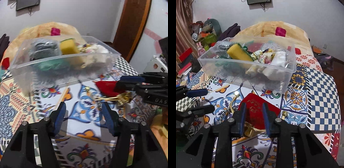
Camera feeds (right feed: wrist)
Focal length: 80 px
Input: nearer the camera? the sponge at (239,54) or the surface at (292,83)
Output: the sponge at (239,54)
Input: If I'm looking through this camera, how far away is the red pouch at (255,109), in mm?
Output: 126mm
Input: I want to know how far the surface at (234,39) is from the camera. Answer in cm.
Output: 27.1cm
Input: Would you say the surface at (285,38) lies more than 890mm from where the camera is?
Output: nope
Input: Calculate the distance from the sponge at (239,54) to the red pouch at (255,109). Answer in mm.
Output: 123mm
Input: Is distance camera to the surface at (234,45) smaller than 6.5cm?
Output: nope
